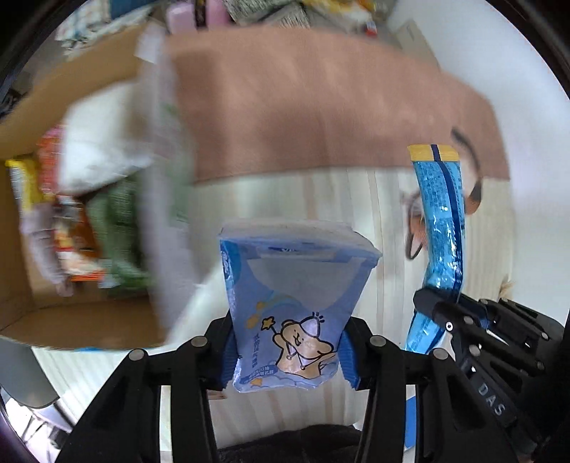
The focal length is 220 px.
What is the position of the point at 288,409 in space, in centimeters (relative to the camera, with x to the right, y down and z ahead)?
(0.3, 24.2, 24.7)

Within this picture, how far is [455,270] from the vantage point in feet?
0.377

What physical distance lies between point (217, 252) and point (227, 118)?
0.139m

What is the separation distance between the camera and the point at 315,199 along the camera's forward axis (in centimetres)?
22.4

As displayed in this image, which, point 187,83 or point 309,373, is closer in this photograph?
point 309,373

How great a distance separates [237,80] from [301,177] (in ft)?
0.449

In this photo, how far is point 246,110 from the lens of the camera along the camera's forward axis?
198 millimetres

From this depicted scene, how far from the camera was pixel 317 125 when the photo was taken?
216 millimetres

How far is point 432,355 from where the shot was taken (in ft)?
0.207

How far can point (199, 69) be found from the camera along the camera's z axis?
179mm

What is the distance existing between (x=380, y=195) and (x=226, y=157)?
0.589 feet

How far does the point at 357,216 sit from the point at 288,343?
0.596ft

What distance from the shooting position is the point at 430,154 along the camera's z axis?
111 millimetres

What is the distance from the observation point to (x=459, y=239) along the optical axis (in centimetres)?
11.0

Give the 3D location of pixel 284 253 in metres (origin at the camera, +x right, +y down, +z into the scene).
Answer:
(-0.001, 0.004, 0.081)

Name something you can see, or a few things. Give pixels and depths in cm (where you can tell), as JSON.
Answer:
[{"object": "cardboard box", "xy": [42, 106]}, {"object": "light-blue tissue pack", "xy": [291, 296], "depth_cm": 8.5}]

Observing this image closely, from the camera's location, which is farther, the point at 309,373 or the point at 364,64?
the point at 364,64

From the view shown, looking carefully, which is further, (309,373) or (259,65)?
(259,65)
